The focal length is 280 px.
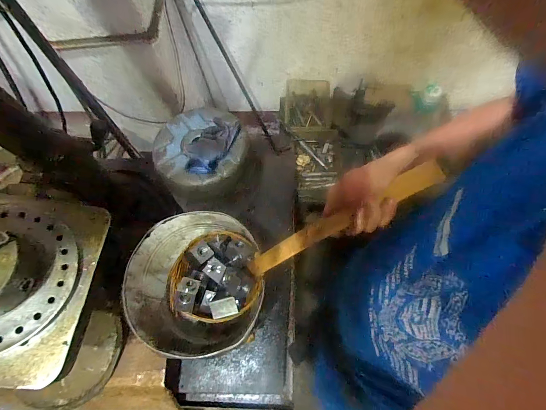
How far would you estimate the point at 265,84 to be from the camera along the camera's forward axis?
4.282 feet

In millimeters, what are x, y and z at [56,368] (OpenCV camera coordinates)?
(-298, 224, 379)

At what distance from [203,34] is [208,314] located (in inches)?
41.32

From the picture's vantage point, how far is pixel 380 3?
3.105 ft

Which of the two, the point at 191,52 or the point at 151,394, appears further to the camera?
the point at 191,52

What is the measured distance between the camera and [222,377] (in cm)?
60.0

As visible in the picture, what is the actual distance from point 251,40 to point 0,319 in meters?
1.123

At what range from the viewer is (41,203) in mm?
458

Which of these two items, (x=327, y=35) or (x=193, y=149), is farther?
(x=327, y=35)

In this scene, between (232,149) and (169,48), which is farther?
(169,48)

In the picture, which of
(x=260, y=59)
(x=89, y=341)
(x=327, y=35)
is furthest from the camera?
(x=260, y=59)

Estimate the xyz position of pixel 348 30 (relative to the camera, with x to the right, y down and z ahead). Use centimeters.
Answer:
(28.5, -66.0, 104.3)

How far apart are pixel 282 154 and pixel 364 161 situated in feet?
0.987

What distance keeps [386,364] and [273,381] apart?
405 millimetres

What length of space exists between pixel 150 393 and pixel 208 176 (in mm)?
451

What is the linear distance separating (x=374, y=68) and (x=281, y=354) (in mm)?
1162

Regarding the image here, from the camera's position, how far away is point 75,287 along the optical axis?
0.415 m

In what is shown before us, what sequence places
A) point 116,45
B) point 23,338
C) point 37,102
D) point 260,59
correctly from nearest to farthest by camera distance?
point 23,338 < point 116,45 < point 260,59 < point 37,102

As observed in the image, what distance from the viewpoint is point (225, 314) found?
396 millimetres

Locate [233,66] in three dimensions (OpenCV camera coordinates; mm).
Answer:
(-172, -606, 1207)

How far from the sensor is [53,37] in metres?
0.797

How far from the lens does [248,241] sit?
18.49 inches

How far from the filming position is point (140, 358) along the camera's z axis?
54.4 centimetres
